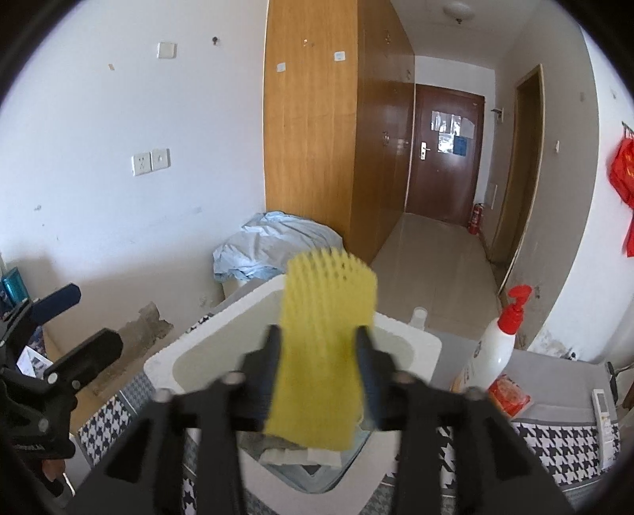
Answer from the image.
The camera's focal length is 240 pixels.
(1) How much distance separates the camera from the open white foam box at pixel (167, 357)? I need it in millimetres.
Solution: 156 mm
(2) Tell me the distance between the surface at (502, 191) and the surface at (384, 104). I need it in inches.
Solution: 66.5 in
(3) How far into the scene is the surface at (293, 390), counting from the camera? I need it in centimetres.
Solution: 11.3 cm
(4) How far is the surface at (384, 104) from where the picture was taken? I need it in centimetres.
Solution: 140.1 cm
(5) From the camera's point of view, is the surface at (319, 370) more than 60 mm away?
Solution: yes
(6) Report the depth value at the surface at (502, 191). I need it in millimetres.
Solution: 1988 mm
